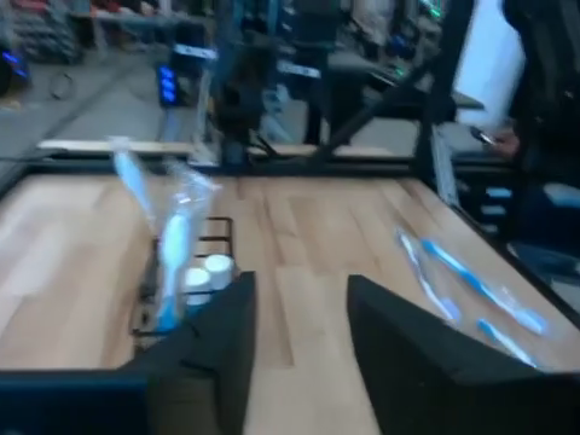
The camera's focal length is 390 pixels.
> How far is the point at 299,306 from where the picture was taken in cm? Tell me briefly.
The z-distance from the camera to the point at 299,306 is 42.8 cm.
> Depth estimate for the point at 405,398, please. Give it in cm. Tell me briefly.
The camera is separated from the point at 405,398 by 7.2 cm.
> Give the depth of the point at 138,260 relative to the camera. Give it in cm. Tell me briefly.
Measured from the camera, the point at 138,260 is 47.3 cm away.
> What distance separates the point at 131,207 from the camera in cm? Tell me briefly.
The estimated depth of the point at 131,207 from the camera is 58.8 cm.
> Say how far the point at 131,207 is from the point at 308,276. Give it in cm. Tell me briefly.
Going straight from the point at 131,207 to the point at 308,276 covers 30.2 cm.
